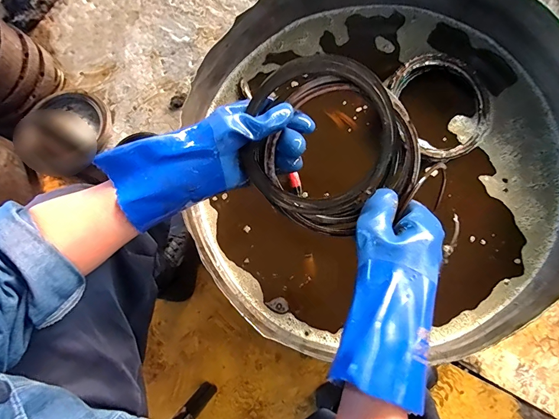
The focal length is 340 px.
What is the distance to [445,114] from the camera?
0.530m

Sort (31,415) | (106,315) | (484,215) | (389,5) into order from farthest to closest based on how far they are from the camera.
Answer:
(389,5) → (484,215) → (106,315) → (31,415)

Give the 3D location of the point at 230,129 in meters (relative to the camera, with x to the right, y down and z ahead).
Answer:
(-0.047, -0.078, 0.332)

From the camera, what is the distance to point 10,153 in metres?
0.801

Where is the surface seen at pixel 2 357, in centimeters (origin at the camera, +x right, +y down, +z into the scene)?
(-23.7, 12.7, 29.4)

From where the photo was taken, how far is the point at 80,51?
3.005 ft

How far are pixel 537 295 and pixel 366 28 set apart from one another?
474 mm

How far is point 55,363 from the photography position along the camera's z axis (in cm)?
38.9

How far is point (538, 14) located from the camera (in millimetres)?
471

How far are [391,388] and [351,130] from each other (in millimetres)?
381

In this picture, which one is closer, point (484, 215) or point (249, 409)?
point (484, 215)

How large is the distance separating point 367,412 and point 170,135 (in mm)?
312

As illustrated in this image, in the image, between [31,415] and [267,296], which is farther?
[267,296]

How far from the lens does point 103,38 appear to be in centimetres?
92.6

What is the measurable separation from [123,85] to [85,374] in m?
0.715

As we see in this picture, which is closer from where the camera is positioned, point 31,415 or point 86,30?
point 31,415

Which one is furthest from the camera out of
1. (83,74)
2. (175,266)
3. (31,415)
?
(83,74)

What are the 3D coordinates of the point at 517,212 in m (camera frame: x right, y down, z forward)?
(0.342, 0.004, 0.485)

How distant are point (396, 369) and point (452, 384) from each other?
0.541m

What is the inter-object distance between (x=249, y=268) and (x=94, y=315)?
0.667 feet

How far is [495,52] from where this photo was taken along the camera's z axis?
55.4 cm

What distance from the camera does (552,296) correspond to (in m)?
0.403

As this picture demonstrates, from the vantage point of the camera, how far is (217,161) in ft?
1.135
